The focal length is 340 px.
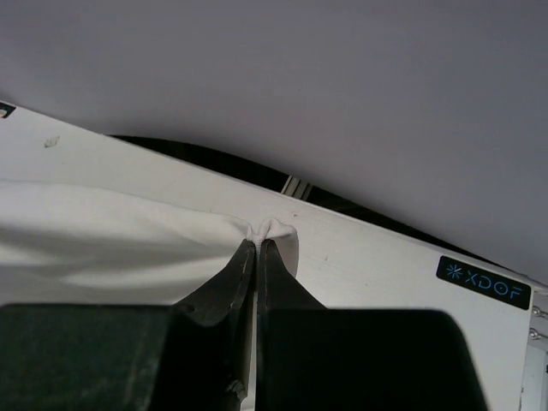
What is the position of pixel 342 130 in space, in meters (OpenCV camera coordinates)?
(0.079, -0.092, 0.387)

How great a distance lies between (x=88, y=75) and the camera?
544 millimetres

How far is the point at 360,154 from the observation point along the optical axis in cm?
40.9

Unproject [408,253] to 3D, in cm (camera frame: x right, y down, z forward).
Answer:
(18.4, 6.0, 46.1)

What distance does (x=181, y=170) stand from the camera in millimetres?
578

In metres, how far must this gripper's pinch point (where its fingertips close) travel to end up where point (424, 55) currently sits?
0.217

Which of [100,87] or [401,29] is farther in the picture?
[100,87]

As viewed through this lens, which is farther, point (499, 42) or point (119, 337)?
point (499, 42)

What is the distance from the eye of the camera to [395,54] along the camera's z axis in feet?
0.892

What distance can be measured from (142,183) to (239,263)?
0.516 m

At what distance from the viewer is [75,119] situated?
2.214ft

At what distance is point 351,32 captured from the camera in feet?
0.904

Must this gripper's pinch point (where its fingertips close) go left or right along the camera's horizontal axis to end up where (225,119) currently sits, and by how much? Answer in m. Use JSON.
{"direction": "left", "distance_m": 0.065}

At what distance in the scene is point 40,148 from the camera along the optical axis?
650 mm

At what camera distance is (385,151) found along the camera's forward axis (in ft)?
1.246

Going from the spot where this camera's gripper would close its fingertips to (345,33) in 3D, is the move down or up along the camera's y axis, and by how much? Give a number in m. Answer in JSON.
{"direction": "up", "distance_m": 0.165}

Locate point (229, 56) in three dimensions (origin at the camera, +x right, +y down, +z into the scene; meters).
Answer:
(-0.049, -0.171, 0.368)

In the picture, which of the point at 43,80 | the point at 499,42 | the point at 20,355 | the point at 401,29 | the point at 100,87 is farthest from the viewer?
the point at 43,80

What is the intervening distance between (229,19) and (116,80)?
287mm

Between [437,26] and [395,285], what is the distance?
1.023ft

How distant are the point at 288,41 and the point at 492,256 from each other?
0.381 meters

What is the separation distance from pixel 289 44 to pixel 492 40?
166 millimetres

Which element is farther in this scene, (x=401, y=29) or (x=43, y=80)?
(x=43, y=80)

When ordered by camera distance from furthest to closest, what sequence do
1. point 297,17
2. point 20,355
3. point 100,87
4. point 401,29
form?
point 100,87 > point 297,17 > point 401,29 > point 20,355

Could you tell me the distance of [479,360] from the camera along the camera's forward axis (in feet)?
1.281

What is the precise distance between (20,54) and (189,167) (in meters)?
0.344

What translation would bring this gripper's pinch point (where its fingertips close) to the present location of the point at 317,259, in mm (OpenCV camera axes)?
(67, 52, 324)
